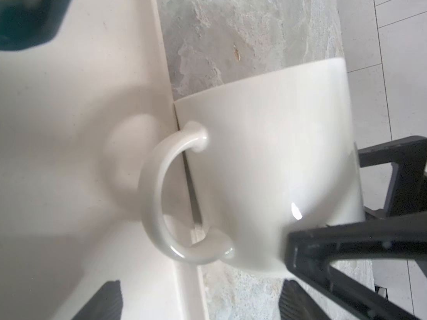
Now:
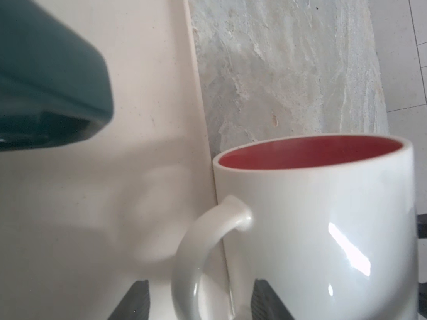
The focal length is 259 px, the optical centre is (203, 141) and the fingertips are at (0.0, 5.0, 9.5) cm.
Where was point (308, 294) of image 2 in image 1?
[260, 194]
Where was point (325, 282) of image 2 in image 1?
[275, 181]
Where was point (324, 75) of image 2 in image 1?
[287, 21]
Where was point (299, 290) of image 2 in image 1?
[253, 192]
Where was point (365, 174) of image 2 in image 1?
[306, 75]
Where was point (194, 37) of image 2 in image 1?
out of view
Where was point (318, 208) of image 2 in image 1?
[267, 111]
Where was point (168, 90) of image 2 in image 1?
out of view
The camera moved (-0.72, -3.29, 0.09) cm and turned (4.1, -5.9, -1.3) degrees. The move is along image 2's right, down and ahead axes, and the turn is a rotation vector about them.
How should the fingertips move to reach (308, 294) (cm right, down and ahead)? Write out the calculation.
Match in image 1: (260, 194)
Lens distortion: small
Without the rotation = (260, 194) rotated by (-4.1, 5.9, 1.3) degrees = (289, 217)
Disparity in y = 217 - 294 = -77 px
Pixels from centre = 217 - 141 = 76 px
Depth = (focal length * move down - pixels from centre * move ahead) / disparity = (259 * (-3.29) - 76 * 0.09) / (-77) = (-852.11 - 6.84) / (-77) = -858.95 / (-77) = 11.2 cm
Right of the camera ≈ 4.5 cm
Down from the camera ≈ 6.2 cm
Offset = (right, down, depth) - fingertips = (4.5, 6.2, 11.2) - (0.0, 5.0, 9.5) = (4.5, 1.2, 1.7) cm
Would the fingertips close on that exact spot? no
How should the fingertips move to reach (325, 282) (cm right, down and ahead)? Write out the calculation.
Match in image 1: (275, 181)
Lens distortion: small
Without the rotation = (275, 181) rotated by (-4.1, 5.9, 1.3) degrees = (305, 204)
Disparity in y = 204 - 282 = -78 px
Pixels from centre = 204 - 141 = 63 px
Depth = (focal length * move down - pixels from centre * move ahead) / disparity = (259 * (-3.29) - 63 * 0.09) / (-78) = (-852.11 - 5.67) / (-78) = -857.78 / (-78) = 11.0 cm
Right of the camera ≈ 5.2 cm
Down from the camera ≈ 5.6 cm
Offset = (right, down, depth) - fingertips = (5.2, 5.6, 11.0) - (0.0, 5.0, 9.5) = (5.2, 0.6, 1.5) cm
Would the fingertips close on that exact spot? no
